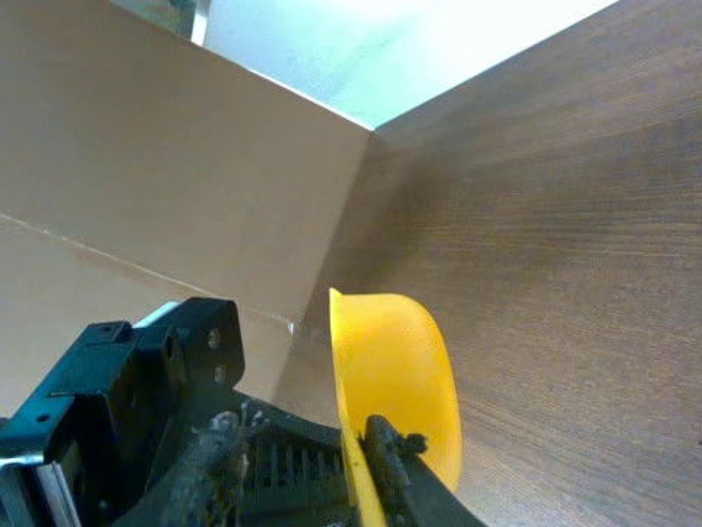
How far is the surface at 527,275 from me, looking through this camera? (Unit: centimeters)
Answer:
43.4 centimeters from the camera.
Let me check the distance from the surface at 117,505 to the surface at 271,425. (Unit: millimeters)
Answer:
~50 millimeters
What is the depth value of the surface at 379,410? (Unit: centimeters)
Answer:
About 11.8 centimeters.
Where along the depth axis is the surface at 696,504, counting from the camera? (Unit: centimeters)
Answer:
Approximately 26.6 centimeters.
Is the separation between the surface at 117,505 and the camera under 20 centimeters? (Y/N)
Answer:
Y
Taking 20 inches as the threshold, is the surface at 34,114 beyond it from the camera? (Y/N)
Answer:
Y
